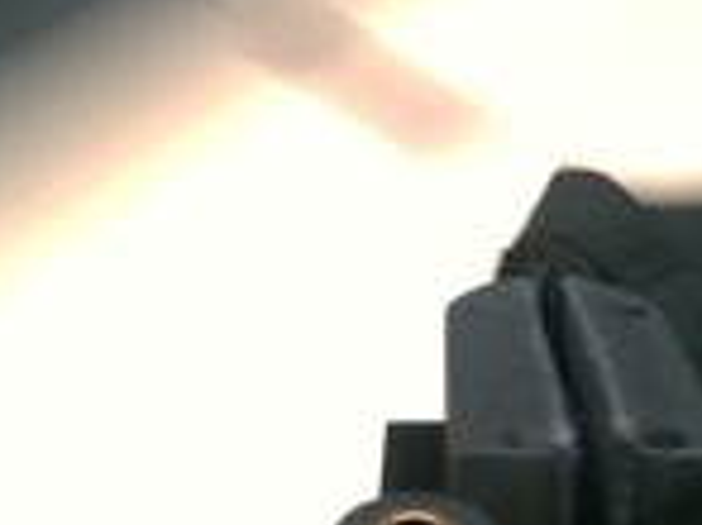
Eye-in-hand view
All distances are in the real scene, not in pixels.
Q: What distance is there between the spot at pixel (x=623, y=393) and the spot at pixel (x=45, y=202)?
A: Somewhere around 0.373 meters.
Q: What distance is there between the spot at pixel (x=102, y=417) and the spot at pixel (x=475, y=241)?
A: Somewhere around 0.140 meters.
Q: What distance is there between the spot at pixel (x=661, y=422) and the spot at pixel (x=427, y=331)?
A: Somewhere around 0.263 meters.
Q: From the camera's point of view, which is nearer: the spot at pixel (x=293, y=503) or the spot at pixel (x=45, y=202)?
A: Looks like the spot at pixel (x=293, y=503).
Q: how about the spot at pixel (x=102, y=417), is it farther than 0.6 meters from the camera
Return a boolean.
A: false
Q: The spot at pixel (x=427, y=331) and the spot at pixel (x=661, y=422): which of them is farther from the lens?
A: I'd go with the spot at pixel (x=427, y=331).
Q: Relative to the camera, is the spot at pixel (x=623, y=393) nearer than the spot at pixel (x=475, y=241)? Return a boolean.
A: true
